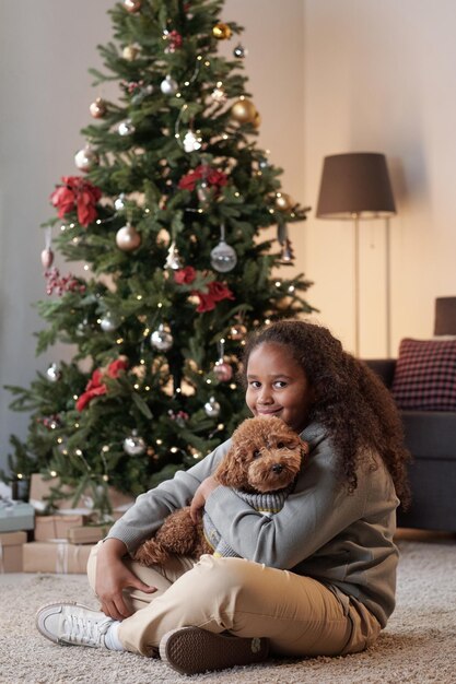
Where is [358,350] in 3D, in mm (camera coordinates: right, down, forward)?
(686, 43, 5750)

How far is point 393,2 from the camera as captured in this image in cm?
563

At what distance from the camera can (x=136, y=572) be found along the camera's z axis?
2207 millimetres

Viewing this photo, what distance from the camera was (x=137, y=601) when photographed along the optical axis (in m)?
2.16

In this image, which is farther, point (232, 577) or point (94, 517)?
point (94, 517)

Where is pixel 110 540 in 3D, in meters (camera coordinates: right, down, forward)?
(-0.23, 0.40, 2.19)

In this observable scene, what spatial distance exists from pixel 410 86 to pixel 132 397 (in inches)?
110

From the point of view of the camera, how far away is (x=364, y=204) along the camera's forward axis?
17.1ft

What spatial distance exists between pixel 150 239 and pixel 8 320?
0.97m

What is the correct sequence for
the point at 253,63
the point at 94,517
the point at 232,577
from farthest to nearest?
the point at 253,63 > the point at 94,517 > the point at 232,577

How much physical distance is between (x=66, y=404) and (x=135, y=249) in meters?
0.60

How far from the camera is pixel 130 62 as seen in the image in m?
3.67

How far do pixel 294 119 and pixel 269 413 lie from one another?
158 inches

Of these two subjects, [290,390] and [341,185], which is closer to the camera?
[290,390]

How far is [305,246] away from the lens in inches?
238

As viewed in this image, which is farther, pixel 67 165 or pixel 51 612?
pixel 67 165

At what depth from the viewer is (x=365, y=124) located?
5.73 meters

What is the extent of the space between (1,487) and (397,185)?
2.63m

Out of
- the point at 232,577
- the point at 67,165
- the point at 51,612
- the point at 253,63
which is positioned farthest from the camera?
the point at 253,63

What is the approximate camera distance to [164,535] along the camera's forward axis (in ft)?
7.16

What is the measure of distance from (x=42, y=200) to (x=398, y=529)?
1.94 m

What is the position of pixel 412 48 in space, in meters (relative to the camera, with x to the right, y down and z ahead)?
(0.94, -1.49, 5.53)

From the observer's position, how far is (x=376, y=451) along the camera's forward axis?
214 cm
